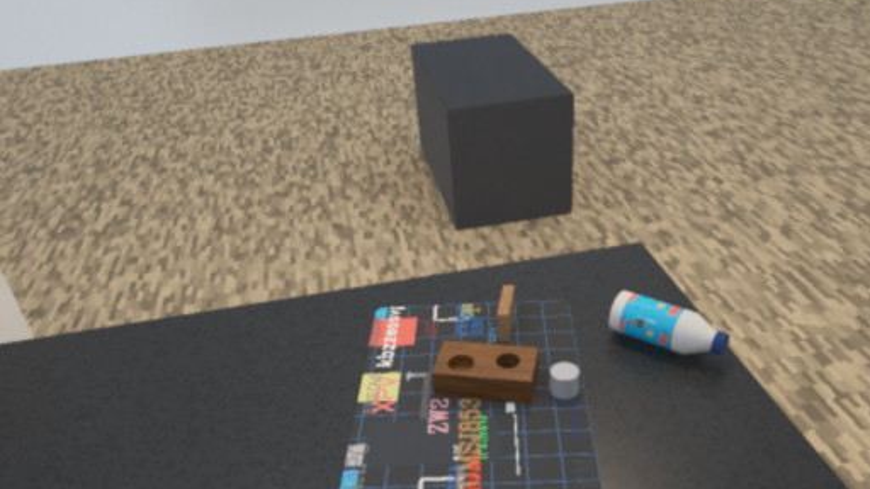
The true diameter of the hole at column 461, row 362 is 3cm.
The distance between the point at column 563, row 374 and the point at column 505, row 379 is 7cm.
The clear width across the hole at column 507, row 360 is 3cm.
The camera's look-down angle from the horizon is 29 degrees.
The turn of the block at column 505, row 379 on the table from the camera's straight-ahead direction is 73 degrees.
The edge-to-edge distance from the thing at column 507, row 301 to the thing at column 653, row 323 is 13cm.
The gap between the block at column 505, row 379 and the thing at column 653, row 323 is 12cm.
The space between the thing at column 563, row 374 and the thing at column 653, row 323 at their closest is 11cm.
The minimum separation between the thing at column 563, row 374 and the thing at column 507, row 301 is 10cm.
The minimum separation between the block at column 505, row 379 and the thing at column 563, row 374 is 2cm.
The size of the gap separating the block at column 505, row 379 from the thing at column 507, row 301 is 6cm.
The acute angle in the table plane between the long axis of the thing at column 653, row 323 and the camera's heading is 49 degrees.
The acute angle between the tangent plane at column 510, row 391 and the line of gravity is 0 degrees.
